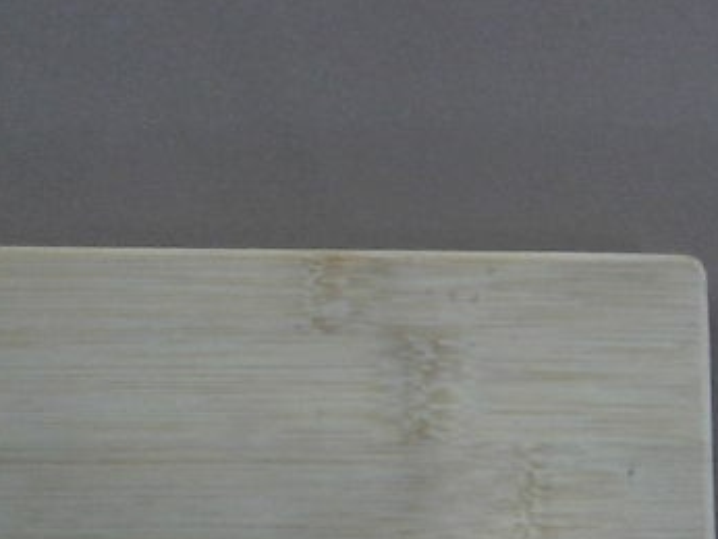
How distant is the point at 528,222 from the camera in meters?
0.19

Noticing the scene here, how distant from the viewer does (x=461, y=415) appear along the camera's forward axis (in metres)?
0.17

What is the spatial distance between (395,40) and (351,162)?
2.7 cm

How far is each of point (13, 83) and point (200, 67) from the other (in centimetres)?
3.7

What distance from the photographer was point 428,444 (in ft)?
0.55

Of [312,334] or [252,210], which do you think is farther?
[252,210]

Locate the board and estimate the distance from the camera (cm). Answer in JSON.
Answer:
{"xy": [160, 477], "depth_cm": 16.7}

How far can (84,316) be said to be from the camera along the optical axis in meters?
0.17

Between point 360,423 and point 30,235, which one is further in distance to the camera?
point 30,235

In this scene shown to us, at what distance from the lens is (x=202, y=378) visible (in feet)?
0.56

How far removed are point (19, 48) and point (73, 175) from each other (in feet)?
0.09

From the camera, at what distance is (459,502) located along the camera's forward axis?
164 mm

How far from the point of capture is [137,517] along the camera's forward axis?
166 millimetres

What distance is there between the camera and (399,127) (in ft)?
0.64

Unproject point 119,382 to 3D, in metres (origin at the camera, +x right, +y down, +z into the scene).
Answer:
(-0.042, 0.020, 0.170)

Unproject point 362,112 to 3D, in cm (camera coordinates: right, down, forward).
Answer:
(0.1, -3.1, 19.4)

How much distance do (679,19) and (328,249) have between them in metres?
0.09
